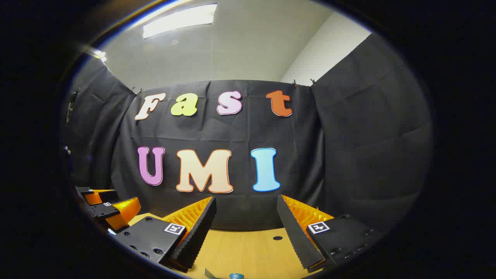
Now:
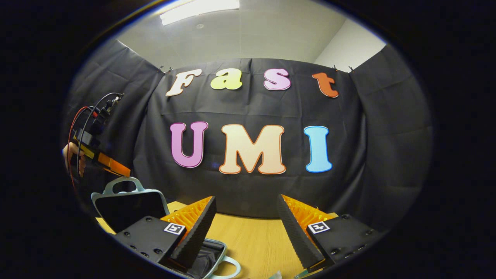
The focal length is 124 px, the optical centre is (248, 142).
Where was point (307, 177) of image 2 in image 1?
[254, 195]
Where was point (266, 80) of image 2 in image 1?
[219, 104]
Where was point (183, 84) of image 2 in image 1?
[149, 109]
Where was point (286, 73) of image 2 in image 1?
[239, 95]
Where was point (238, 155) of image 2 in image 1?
[191, 177]
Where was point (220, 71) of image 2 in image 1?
[180, 97]
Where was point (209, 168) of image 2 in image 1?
[169, 186]
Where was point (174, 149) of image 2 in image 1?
[141, 169]
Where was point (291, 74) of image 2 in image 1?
[244, 97]
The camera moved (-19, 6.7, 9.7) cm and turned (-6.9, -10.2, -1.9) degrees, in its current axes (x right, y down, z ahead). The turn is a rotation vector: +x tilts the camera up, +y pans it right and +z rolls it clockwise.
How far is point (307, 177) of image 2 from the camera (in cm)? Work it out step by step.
In image 1: (254, 195)
Lens distortion: too large to triangulate
Depth ≈ 66.5 cm
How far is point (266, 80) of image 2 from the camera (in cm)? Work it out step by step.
In image 1: (219, 104)
Lens distortion: too large to triangulate
Depth ≈ 82.5 cm
